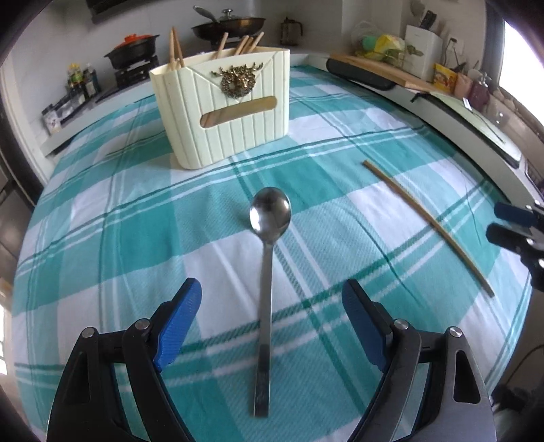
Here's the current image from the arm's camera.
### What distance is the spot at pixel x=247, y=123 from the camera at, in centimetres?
22.6 cm

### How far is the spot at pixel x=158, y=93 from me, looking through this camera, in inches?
6.5 in

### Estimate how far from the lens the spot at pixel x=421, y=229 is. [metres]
0.175 m

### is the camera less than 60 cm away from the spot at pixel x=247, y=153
yes

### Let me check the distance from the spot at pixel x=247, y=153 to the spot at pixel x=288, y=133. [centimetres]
7.3 cm

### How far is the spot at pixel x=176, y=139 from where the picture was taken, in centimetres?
20.5 cm

